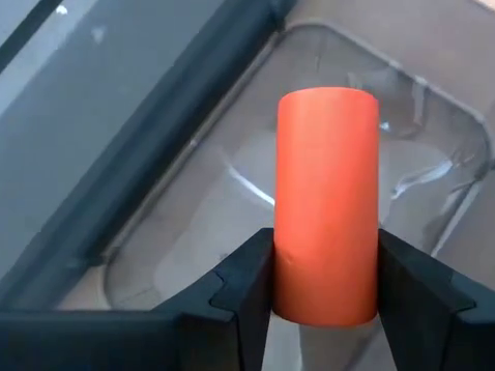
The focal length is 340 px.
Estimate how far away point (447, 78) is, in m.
0.163
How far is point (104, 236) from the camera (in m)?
0.154
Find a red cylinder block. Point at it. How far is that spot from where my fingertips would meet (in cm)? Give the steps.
Where the fingertips would meet: at (323, 248), depth ≈ 11.0 cm
Red cylinder block: at (326, 197), depth ≈ 8.7 cm
Forward = object depth - fingertip depth = 8.7 - 11.0 = -2.3 cm
Right of the fingertips ≈ -0.1 cm
Down from the fingertips ≈ -1.7 cm
Total distance = sqrt(forward^2 + right^2 + down^2) = sqrt((-2.3)^2 + (-0.1)^2 + (-1.7)^2) = 2.9 cm
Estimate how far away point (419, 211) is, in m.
0.154
